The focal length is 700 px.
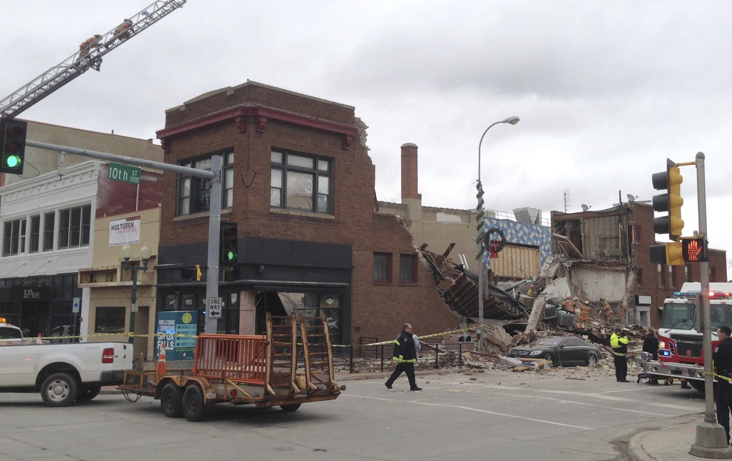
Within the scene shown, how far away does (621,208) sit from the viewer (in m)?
44.3

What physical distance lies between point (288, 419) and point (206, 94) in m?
16.9

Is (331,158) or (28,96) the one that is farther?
(28,96)

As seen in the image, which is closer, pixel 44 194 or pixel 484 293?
pixel 484 293

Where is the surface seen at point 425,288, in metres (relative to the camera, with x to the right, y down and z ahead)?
(2.51, 2.47, 29.55)

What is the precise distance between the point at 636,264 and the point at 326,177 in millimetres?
24992

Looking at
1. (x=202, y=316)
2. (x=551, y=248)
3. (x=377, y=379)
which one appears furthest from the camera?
(x=551, y=248)

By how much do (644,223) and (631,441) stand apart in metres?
37.1

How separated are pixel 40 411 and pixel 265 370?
516 cm

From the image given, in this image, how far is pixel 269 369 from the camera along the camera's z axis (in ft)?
40.9

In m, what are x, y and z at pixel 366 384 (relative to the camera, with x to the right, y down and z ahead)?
(0.01, 4.49, 20.42)

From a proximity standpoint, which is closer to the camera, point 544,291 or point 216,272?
point 216,272

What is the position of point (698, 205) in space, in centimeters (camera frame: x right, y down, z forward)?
(483, -37, 1011)

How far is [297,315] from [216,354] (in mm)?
1733

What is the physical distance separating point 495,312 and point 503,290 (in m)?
1.71

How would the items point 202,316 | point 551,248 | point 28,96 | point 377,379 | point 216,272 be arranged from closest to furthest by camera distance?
point 216,272 < point 377,379 < point 202,316 < point 551,248 < point 28,96

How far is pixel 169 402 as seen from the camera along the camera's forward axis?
13279mm

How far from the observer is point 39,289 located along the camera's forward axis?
33.7m

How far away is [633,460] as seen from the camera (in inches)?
383

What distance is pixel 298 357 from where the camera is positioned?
48.7 ft

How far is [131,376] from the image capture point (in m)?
14.4

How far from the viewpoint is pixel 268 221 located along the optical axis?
24949 millimetres

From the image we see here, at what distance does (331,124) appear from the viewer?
26517 millimetres
